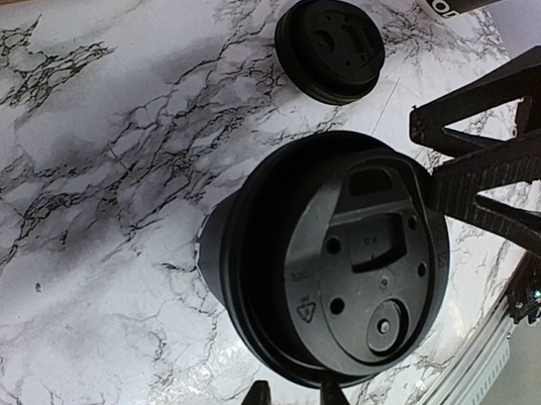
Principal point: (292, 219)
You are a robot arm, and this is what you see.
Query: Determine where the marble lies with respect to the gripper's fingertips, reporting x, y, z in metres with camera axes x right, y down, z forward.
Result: -0.098, -0.117, 0.077
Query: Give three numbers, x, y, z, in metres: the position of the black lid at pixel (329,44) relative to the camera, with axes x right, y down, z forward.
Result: 0.026, -0.125, 0.216
